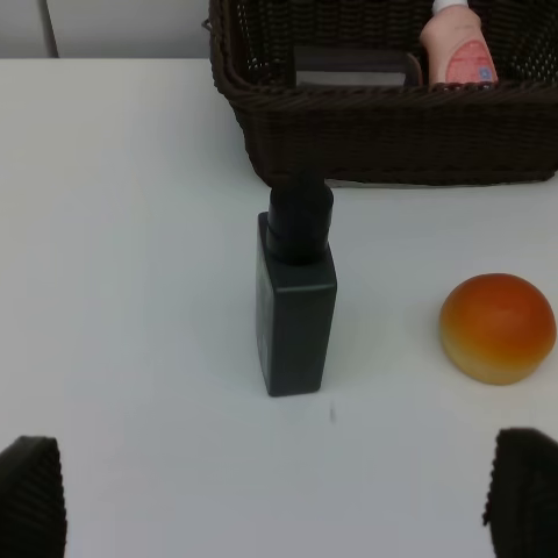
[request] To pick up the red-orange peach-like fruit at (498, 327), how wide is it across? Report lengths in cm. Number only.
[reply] 6.7
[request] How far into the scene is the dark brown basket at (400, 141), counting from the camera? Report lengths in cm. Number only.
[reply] 49.5
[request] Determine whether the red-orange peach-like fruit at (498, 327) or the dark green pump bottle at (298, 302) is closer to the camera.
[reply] dark green pump bottle
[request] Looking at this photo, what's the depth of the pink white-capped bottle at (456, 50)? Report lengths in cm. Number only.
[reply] 54.8
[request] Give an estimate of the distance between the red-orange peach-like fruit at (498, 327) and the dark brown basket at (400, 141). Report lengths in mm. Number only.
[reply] 154
